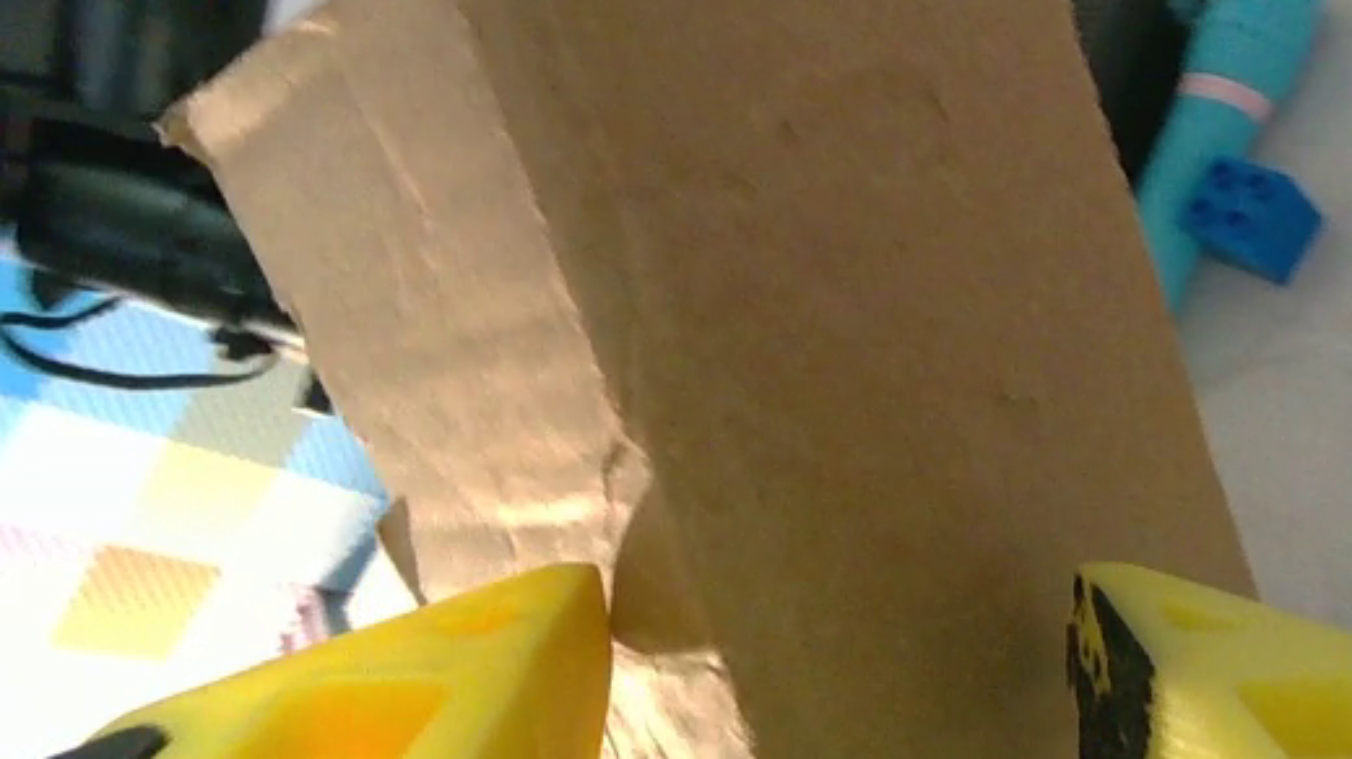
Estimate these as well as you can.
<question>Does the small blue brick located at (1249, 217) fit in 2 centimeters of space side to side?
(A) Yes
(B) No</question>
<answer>(B) No</answer>
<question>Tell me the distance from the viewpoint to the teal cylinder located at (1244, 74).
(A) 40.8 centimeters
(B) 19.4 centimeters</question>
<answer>(A) 40.8 centimeters</answer>
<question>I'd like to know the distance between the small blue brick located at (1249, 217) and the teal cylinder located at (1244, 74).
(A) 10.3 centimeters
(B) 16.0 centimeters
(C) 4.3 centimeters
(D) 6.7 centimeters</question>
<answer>(D) 6.7 centimeters</answer>
